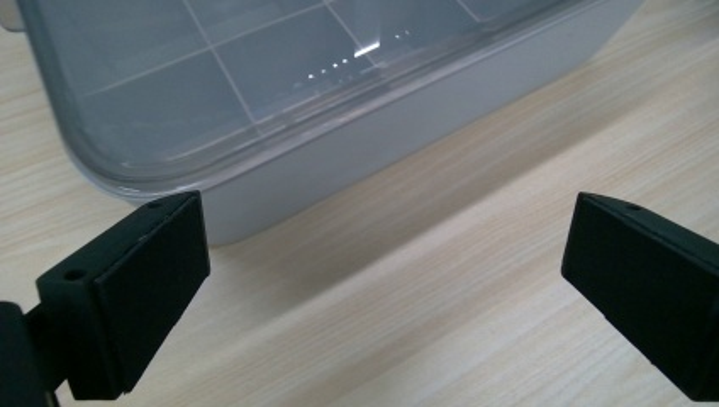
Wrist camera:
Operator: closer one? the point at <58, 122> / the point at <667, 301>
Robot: The point at <667, 301>.
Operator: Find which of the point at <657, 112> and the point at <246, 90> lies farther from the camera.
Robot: The point at <657, 112>.
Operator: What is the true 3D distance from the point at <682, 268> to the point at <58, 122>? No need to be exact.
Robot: About 7 inches.
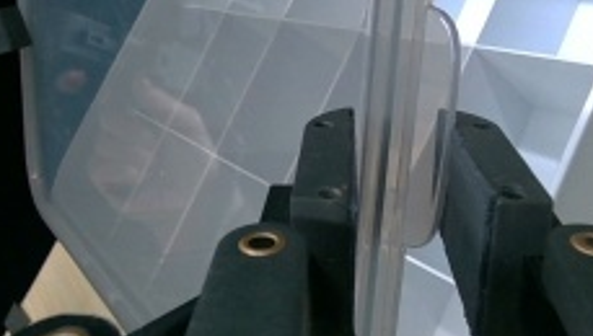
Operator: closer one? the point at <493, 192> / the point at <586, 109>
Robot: The point at <493, 192>.
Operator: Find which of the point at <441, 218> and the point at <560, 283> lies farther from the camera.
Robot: The point at <441, 218>.
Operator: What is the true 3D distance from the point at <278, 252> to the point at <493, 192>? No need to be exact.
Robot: About 1 inch.
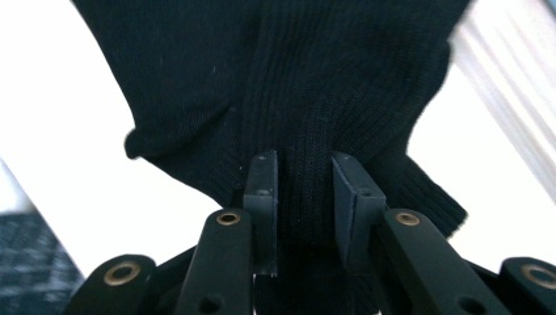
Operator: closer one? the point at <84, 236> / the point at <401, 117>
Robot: The point at <401, 117>.
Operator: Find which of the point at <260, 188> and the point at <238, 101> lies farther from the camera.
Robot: The point at <238, 101>.
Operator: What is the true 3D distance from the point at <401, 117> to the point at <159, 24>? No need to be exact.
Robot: About 4 inches.
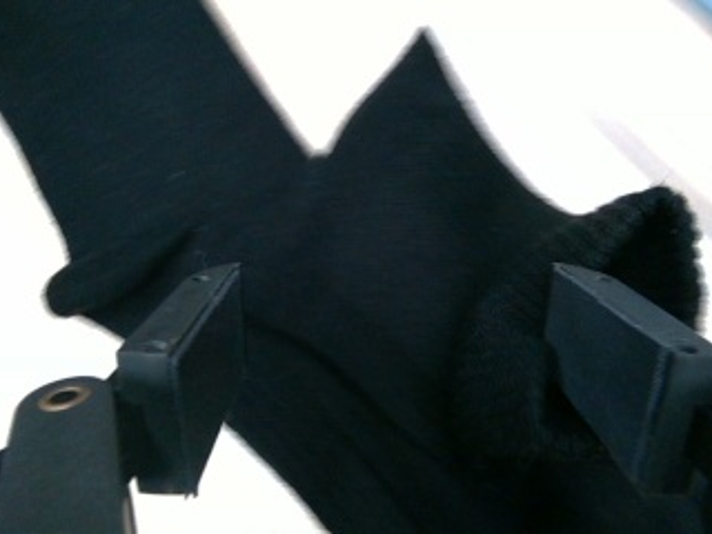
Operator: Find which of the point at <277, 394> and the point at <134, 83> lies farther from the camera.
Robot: The point at <134, 83>.
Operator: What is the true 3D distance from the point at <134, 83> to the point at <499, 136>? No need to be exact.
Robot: About 5 inches.
